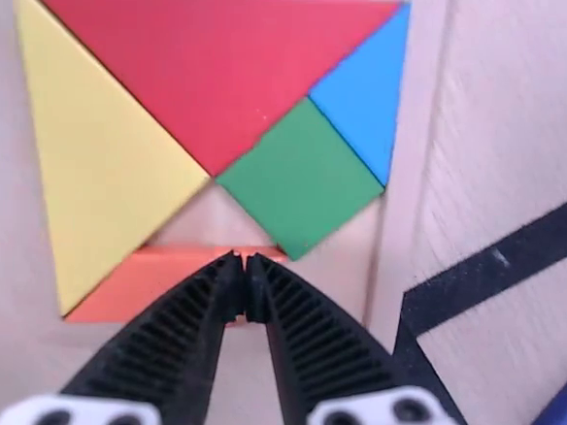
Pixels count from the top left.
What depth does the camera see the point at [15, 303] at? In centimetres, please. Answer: 14.4 centimetres.
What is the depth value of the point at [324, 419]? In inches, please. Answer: 2.9 inches.
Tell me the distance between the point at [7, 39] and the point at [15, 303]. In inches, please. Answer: 3.3 inches.
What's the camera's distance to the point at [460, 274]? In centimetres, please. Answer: 15.2 centimetres.
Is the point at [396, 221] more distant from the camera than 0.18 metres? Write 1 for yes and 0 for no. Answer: 0
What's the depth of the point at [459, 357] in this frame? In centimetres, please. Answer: 16.3 centimetres.
